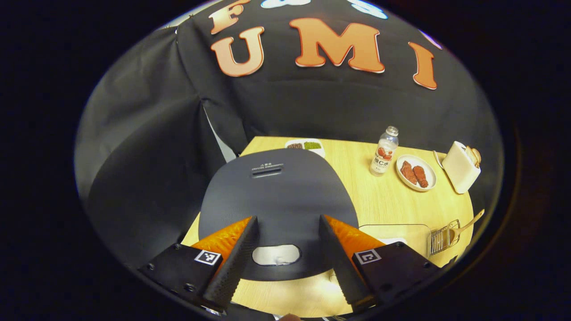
- lens-to-spot at (321, 75) distance: 18 in
- farther one between the spot at (298, 74) and the spot at (213, 208): The spot at (298, 74)
- distance from the spot at (321, 75) to the spot at (187, 229): 52 in
